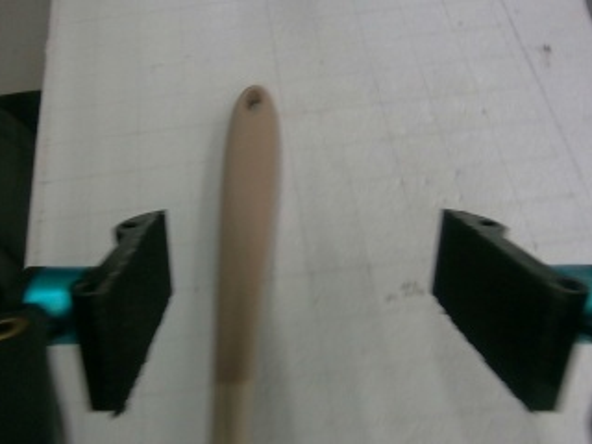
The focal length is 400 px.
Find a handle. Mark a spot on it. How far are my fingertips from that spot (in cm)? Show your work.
Where the fingertips would meet: at (292, 244), depth ≈ 11.2 cm
Handle: at (250, 163), depth ≈ 17.9 cm
Forward = object depth − fingertip depth = 17.9 − 11.2 = 6.7 cm
Right of the fingertips ≈ -1.3 cm
Down from the fingertips ≈ -3.2 cm
Distance = √(forward² + right² + down²) = √(6.7² + (-1.3)² + (-3.2)²) = 7.5 cm
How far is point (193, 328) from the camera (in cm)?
16.0
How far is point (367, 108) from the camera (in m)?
0.193
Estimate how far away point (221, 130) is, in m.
0.193
